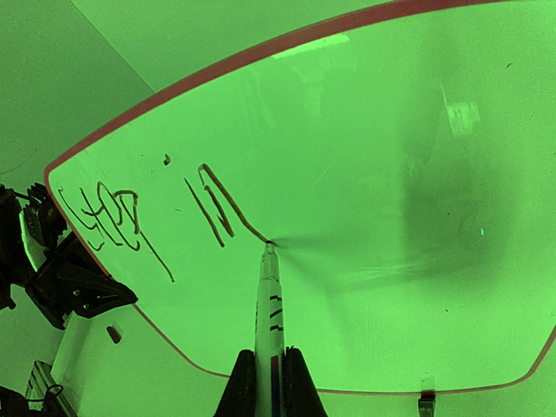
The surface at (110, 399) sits 14.9 inches from the camera.
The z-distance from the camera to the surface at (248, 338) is 8.8 inches.
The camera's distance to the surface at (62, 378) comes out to 18.1 inches.
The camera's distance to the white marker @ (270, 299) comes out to 4.4 inches.
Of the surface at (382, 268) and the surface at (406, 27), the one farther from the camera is the surface at (382, 268).
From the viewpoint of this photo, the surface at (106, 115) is 25.0 inches away.
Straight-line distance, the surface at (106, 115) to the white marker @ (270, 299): 28.0 inches.
